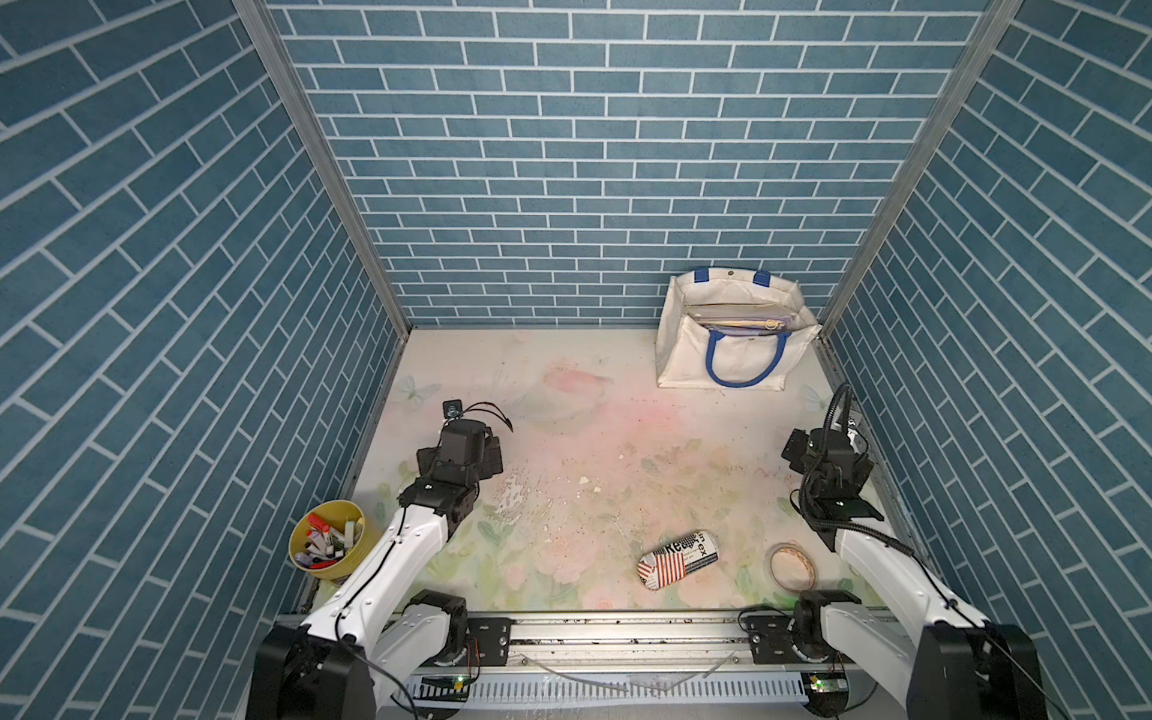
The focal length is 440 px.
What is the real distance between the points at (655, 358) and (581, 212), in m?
0.413
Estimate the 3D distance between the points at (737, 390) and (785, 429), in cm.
14.2
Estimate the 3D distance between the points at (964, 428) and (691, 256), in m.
0.648
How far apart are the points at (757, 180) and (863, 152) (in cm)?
20.8
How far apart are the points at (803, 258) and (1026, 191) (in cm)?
44.3
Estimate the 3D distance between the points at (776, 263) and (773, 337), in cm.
28.5
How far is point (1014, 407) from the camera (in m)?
0.706
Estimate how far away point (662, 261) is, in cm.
110.7
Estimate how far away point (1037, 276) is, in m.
0.669
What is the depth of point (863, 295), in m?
1.103
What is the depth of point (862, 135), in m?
0.876
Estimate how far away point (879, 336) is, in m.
1.045
